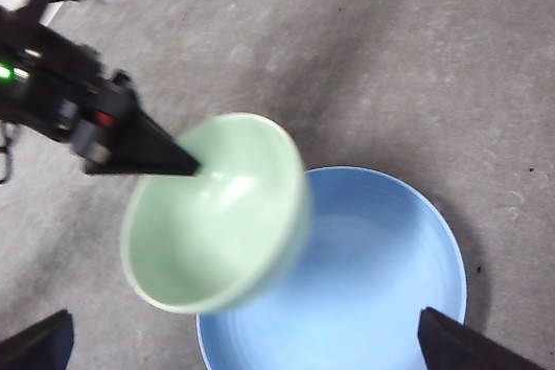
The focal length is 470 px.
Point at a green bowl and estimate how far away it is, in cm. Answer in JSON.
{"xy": [210, 237], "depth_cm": 35.8}
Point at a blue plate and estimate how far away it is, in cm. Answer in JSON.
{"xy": [317, 359], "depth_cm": 33.5}
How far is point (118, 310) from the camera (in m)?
0.449
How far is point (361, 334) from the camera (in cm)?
32.9
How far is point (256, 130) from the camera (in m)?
0.326
